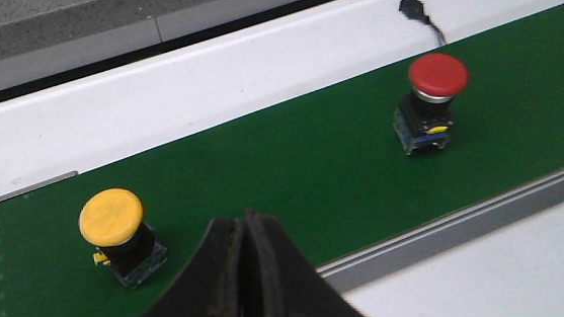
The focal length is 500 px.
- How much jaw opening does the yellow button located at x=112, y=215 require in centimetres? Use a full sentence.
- A grasp on the yellow button located at x=112, y=215 requires a jaw opening of about 3.9 cm.
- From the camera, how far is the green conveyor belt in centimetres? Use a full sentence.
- In camera coordinates, the green conveyor belt has a depth of 39.8 cm.
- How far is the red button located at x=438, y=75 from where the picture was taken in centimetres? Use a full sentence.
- Relative to the camera, the red button located at x=438, y=75 sits at a depth of 34.4 cm.
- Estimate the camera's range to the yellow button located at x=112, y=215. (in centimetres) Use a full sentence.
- From where the picture was taken, the yellow button located at x=112, y=215 is about 30.6 cm away.
